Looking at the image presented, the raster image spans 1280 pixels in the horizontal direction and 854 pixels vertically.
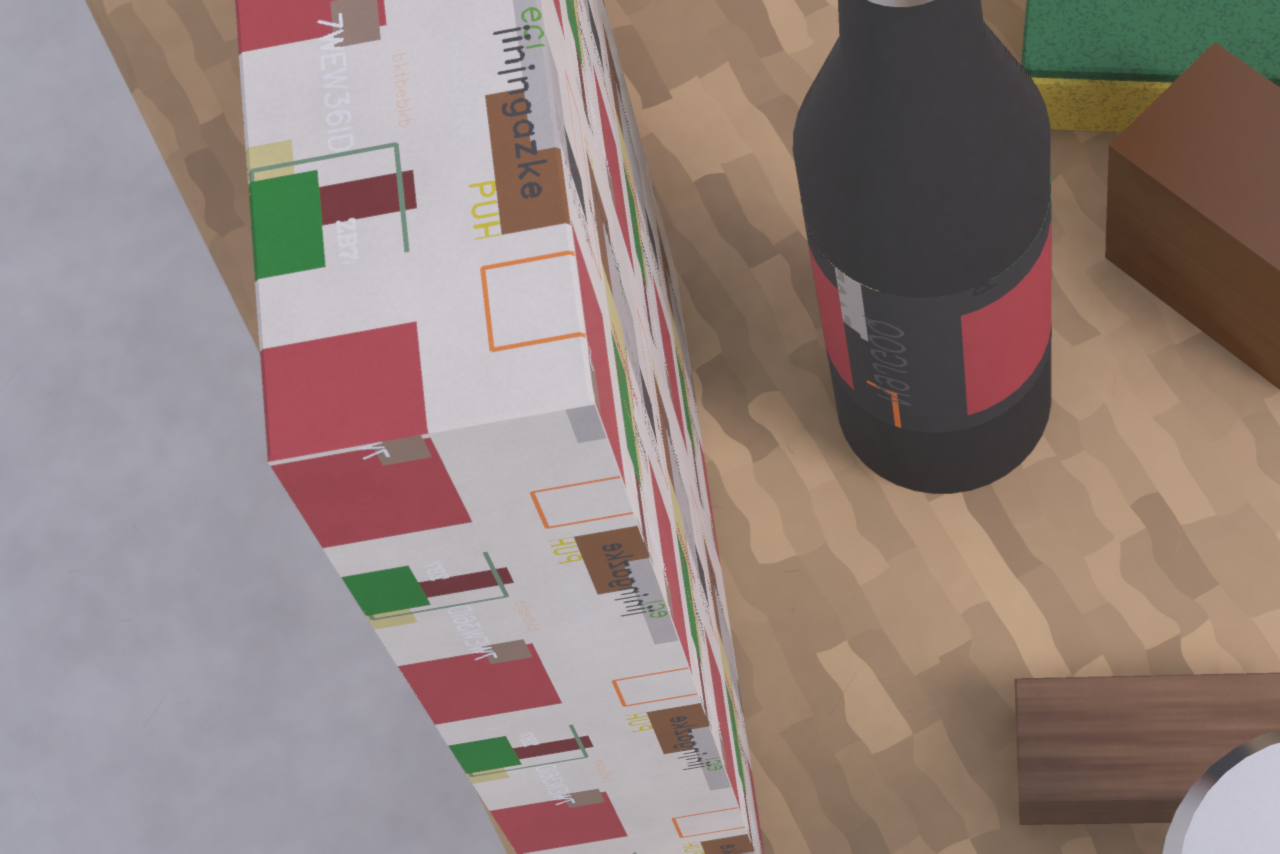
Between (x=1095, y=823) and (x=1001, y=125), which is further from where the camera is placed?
(x=1095, y=823)

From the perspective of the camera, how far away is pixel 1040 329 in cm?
68.1

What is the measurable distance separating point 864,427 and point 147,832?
776 millimetres

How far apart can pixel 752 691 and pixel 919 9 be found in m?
0.230

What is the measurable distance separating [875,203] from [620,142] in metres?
0.061

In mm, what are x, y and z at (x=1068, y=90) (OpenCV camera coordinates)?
(121, -95, 758)

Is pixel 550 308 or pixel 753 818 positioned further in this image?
pixel 753 818

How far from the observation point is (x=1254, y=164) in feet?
2.284

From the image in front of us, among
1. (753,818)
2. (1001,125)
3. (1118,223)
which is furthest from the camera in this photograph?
(1118,223)

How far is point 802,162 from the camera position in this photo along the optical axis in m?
0.621

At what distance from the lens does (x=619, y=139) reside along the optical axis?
0.616 m

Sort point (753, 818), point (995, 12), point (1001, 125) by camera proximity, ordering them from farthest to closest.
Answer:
point (995, 12) > point (753, 818) > point (1001, 125)

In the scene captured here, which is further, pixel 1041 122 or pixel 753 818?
pixel 753 818

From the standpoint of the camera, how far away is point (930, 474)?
724 mm

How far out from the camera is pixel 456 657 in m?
0.516

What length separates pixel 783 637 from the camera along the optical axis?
0.724 metres

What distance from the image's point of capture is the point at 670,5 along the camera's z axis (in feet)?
2.680

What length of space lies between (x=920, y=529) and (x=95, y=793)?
30.85 inches

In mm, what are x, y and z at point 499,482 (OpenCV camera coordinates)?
(-24, 9, 449)

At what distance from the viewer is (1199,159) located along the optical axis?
699mm

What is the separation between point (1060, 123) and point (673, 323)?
14.2 centimetres

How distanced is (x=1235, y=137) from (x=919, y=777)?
187mm

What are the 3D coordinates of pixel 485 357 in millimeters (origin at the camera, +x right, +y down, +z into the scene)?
(-25, -11, 433)
